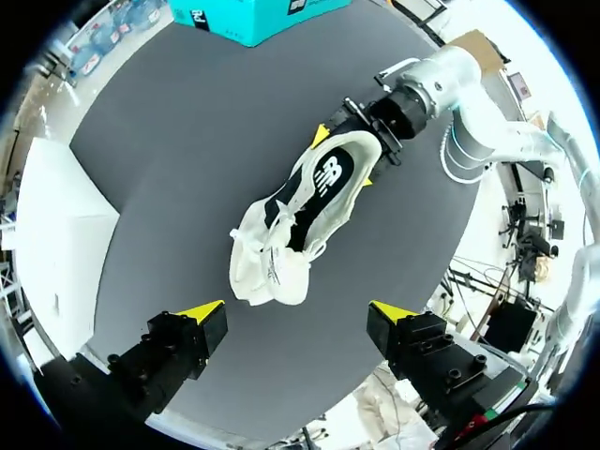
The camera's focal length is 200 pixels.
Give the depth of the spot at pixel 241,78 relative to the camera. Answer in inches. about 10.6 in
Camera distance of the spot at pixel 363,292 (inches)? about 14.1 in
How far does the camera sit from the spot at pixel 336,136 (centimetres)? about 24.5 cm
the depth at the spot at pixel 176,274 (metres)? about 0.288 m
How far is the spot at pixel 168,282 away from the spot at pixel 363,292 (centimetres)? about 36.4 cm
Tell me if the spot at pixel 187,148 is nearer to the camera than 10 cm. no
